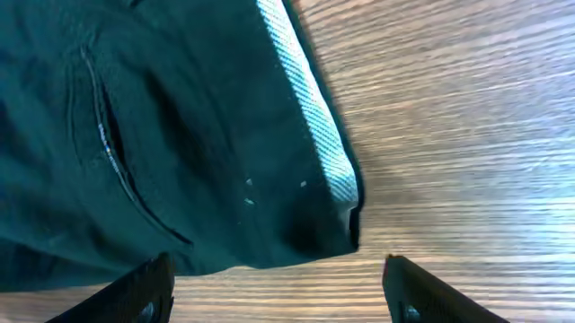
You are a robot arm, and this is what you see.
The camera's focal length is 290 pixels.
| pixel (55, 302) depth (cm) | 27 |
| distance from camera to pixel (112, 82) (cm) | 16 |
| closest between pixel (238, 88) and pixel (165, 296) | pixel (165, 296) |
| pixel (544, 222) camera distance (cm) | 12 |
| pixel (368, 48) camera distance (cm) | 12 |
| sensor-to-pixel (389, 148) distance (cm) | 13 |
